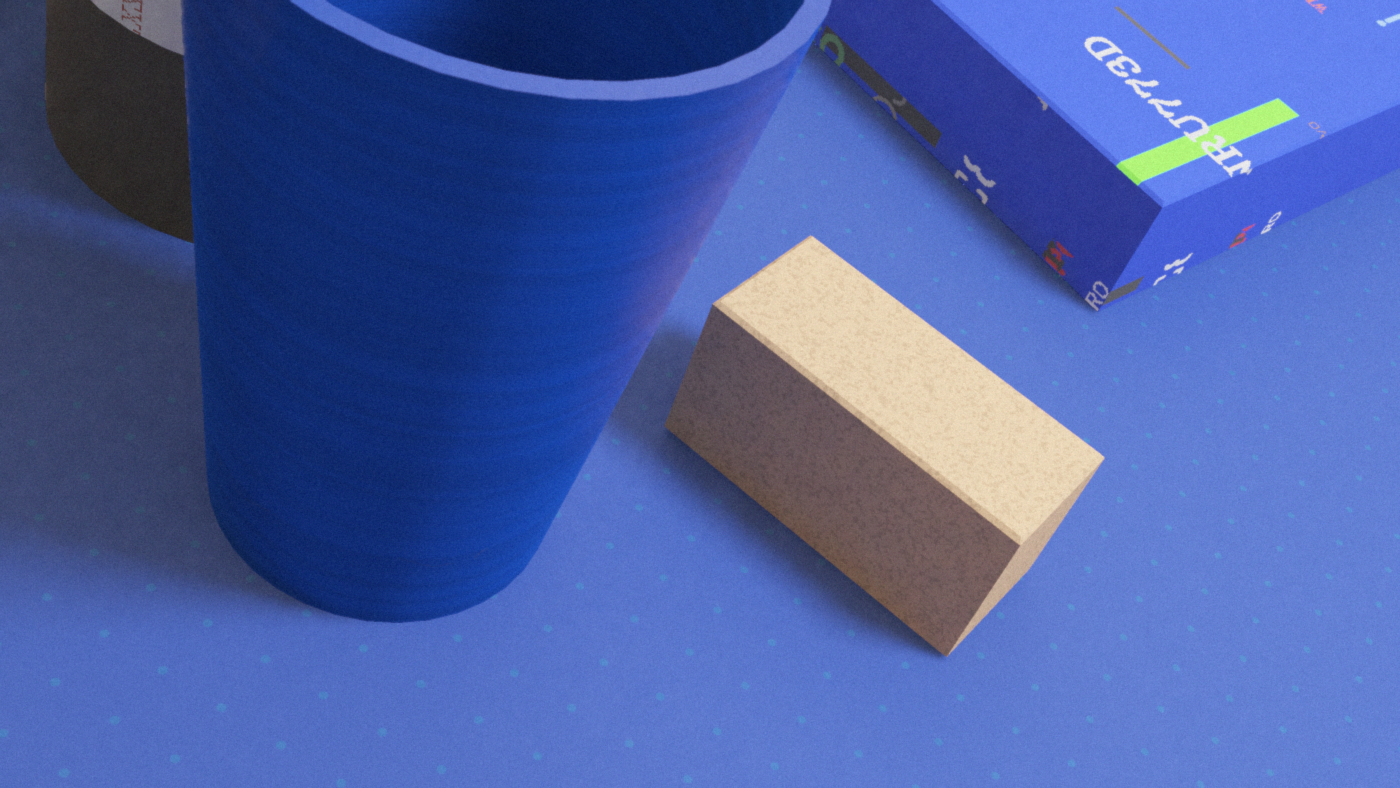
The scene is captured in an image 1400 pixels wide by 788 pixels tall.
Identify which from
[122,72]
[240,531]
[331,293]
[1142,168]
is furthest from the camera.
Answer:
[1142,168]

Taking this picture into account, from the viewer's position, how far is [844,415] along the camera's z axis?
284 millimetres

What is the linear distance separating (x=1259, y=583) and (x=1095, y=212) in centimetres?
8.2

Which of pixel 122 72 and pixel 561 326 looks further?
pixel 122 72

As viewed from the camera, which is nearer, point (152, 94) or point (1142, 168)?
point (152, 94)

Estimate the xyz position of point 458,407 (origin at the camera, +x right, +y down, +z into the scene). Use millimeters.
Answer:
(-31, 2, 227)

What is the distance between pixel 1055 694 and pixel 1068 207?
11.2 cm

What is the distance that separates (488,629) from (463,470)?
0.145ft

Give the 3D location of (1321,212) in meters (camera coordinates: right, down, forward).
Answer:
(0.146, -0.043, 0.417)

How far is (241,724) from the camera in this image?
253mm

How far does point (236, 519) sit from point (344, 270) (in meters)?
0.071

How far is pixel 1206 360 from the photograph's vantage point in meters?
0.368

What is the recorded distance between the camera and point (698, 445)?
0.310 meters

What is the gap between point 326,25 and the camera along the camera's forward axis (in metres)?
0.182

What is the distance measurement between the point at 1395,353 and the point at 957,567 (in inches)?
6.13

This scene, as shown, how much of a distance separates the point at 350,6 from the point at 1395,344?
0.248 m

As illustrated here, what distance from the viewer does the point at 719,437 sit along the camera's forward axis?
1.002ft

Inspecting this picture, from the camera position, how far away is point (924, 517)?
284 millimetres

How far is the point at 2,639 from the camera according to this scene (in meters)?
0.252

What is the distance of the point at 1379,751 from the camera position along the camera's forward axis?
1.014 ft

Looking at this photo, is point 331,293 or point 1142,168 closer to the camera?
point 331,293

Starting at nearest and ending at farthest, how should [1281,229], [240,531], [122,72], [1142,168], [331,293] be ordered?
[331,293] < [240,531] < [122,72] < [1142,168] < [1281,229]

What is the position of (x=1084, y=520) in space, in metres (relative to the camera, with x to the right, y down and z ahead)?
(0.071, 0.023, 0.327)
